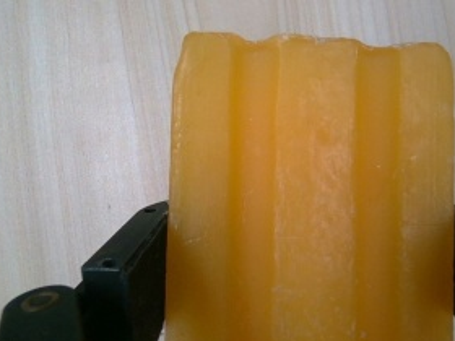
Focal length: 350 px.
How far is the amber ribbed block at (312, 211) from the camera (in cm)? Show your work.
Real span ≈ 6.4 cm
Edges: (169, 210), (454, 213)
Span in pixels = √((454 − 169)² + (213 − 210)²) = 285 px
Depth = focal length × real span / span in pixels = 350 × 6.4 / 285 = 7.9 cm
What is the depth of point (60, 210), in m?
0.167
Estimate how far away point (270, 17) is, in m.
0.172
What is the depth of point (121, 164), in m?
0.169
